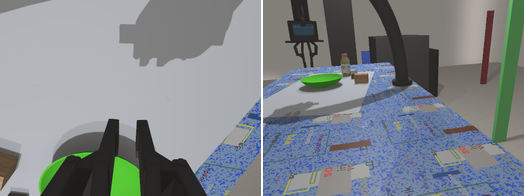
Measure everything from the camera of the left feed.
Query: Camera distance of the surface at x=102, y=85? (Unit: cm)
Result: I'd estimate 24.3 cm.
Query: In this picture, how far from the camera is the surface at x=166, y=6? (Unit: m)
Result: 0.200 m from the camera.
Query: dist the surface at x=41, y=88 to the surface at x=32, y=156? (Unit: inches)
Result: They're about 5.4 in apart.
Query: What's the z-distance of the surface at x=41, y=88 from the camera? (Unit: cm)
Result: It's roughly 24.3 cm from the lens.
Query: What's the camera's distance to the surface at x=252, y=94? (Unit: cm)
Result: The camera is 25.5 cm from the surface at x=252, y=94.
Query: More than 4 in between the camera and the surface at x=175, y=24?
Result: Yes
